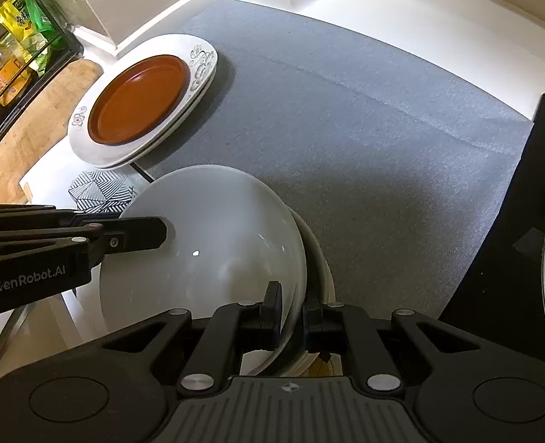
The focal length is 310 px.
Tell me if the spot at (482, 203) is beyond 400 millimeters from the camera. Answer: no
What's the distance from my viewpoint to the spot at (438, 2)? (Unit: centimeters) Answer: about 32.5 centimeters
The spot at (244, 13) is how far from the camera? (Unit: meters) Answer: about 0.388 meters
